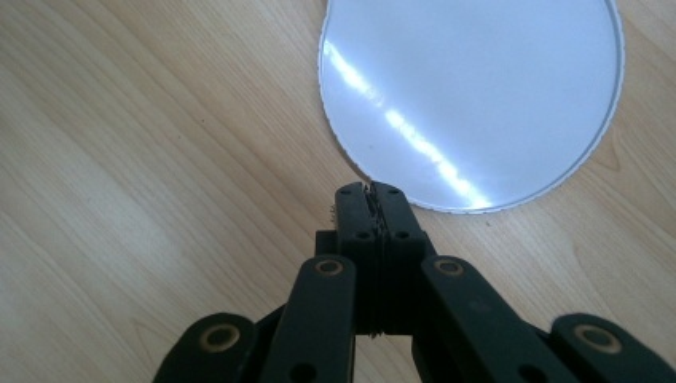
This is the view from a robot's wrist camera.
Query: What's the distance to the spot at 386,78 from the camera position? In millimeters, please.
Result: roughly 198 millimetres
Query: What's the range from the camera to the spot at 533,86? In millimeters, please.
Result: roughly 196 millimetres
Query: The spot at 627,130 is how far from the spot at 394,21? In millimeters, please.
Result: roughly 152 millimetres
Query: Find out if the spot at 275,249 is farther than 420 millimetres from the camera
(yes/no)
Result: no
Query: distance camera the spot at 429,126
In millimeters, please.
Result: roughly 197 millimetres
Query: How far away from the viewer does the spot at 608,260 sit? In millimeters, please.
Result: roughly 207 millimetres
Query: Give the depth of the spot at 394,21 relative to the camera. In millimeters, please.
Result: roughly 197 millimetres
